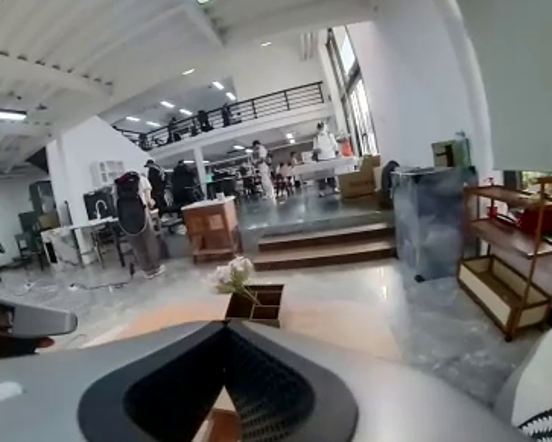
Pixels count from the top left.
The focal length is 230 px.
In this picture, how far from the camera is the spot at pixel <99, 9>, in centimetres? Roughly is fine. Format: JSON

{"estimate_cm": 129}

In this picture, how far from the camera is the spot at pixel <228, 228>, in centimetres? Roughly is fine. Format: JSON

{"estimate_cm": 273}

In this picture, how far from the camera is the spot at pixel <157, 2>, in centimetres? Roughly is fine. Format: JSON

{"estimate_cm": 152}

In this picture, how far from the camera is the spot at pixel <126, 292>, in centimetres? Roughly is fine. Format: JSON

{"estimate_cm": 219}

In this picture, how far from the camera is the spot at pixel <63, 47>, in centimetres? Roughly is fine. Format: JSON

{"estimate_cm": 150}

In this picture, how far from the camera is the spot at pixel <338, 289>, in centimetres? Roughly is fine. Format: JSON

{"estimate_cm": 184}

